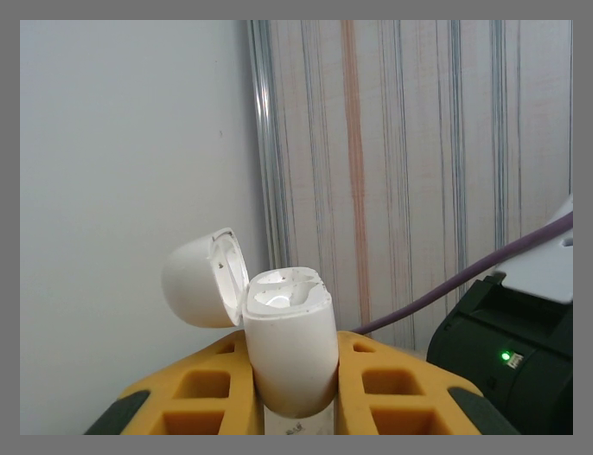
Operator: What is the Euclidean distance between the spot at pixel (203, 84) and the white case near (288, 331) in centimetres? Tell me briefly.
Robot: ~87.5 cm
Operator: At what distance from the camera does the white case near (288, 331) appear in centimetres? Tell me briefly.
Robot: Looks like 6.9 cm.
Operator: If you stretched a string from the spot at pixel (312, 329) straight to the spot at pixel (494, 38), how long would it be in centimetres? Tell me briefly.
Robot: roughly 77.1 cm
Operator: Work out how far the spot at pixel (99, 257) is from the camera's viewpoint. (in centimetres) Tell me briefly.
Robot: It's about 63.1 cm away.
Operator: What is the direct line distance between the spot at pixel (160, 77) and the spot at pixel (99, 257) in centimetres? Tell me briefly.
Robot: The distance is about 40.1 cm.
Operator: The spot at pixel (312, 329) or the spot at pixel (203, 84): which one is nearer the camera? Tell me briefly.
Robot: The spot at pixel (312, 329) is in front.
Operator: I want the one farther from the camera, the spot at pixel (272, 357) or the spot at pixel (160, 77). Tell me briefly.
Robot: The spot at pixel (160, 77) is further.
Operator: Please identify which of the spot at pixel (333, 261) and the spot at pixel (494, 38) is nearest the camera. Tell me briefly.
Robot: The spot at pixel (494, 38) is closer.
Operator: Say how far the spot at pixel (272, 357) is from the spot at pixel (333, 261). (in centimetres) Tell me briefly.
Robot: roughly 82.5 cm
